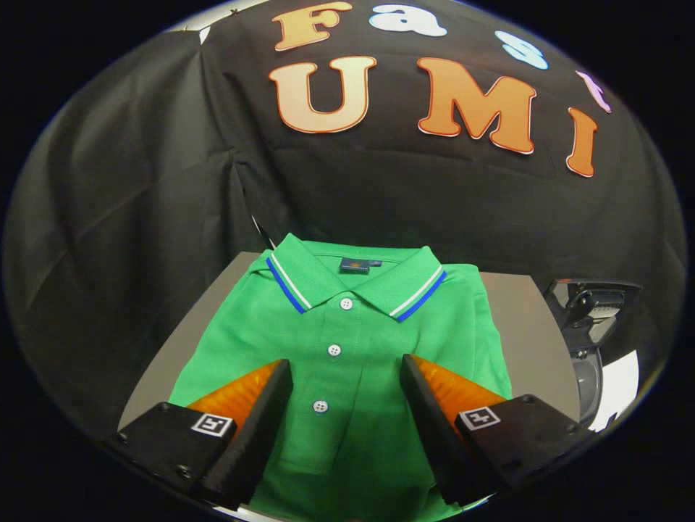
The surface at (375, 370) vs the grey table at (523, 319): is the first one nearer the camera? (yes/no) yes
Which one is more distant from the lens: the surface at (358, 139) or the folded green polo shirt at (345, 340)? The surface at (358, 139), it's more distant.
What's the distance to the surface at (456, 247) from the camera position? About 81.7 cm from the camera.
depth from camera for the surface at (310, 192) About 82.5 cm.
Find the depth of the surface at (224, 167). About 74.0 cm from the camera.
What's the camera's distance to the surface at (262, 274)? Approximately 23.9 cm.
